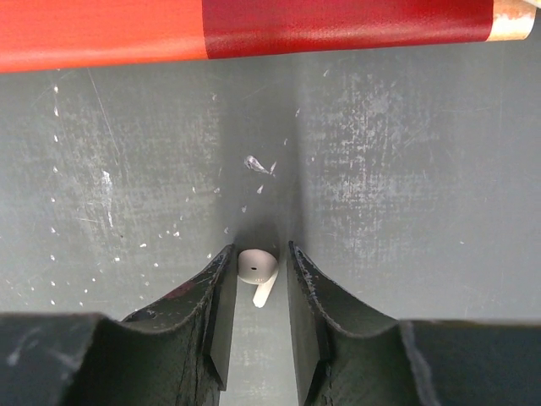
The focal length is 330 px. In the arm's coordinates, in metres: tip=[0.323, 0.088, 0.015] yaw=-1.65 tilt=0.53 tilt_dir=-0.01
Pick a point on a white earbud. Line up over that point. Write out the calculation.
White earbud: pixel (258, 266)
Where the gripper would land: (262, 250)
Error right in the image ≈ -0.002 m
Error up in the image ≈ -0.006 m
Image right, in the arm's axes = (cos(yaw), sin(yaw)) = (cos(-1.65), sin(-1.65)) = (-0.079, -0.997)
Image up, in the arm's axes = (-sin(yaw), cos(yaw)) = (0.997, -0.079)
Move = error right · image right + error up · image up = -0.002 · (-0.079, -0.997) + (-0.006) · (0.997, -0.079) = (-0.006, 0.002) m
Target = tip + move = (0.323, 0.088) + (-0.006, 0.002) = (0.317, 0.090) m
Length of the move = √((-0.006)² + 0.002²) = 0.006 m
Lined up to begin with (within 0.02 m)? 0.006 < 0.02, so yes
